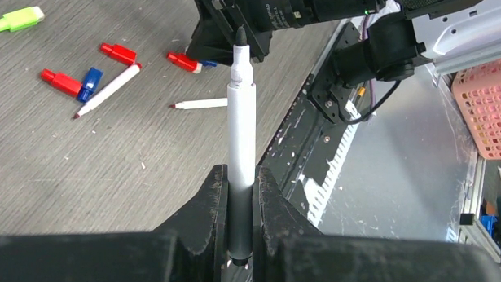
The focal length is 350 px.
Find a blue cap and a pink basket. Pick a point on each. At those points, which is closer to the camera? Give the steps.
Blue cap: at (92, 77), depth ≈ 32.8 cm
Pink basket: at (495, 88), depth ≈ 76.6 cm
Compare the depths: 32.8 < 76.6
Closer: blue cap
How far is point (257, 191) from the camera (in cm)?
11.1
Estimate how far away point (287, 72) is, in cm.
51.3
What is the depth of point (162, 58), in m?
0.391
